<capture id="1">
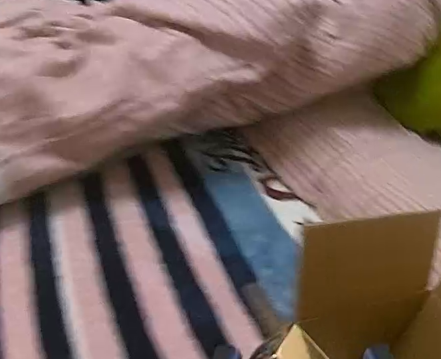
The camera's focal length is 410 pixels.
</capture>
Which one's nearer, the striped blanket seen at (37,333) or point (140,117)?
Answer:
striped blanket seen at (37,333)
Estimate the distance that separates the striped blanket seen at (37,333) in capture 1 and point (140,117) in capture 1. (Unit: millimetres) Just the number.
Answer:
247
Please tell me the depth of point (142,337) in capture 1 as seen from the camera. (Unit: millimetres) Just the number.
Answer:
341
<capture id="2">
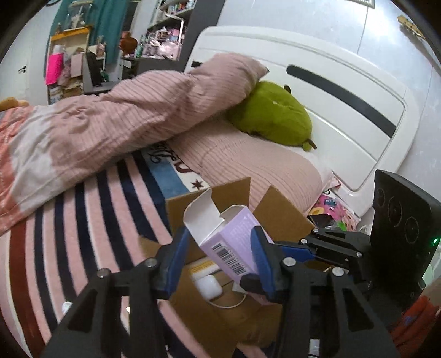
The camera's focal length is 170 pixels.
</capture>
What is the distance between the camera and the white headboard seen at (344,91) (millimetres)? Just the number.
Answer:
438
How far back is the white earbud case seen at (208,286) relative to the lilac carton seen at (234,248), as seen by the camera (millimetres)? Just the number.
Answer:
138
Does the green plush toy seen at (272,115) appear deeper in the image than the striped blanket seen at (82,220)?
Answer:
Yes
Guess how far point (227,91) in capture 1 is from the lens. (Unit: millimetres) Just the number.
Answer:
535
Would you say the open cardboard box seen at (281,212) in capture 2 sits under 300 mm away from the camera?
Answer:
Yes
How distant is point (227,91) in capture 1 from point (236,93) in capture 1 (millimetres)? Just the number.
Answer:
15
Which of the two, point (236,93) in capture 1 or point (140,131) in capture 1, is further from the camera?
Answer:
point (236,93) in capture 1
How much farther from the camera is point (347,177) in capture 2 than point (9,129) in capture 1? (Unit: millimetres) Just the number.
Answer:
105
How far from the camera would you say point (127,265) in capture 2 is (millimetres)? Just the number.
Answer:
256
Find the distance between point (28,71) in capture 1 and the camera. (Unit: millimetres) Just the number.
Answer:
418
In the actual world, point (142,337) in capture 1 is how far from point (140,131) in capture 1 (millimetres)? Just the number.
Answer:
226
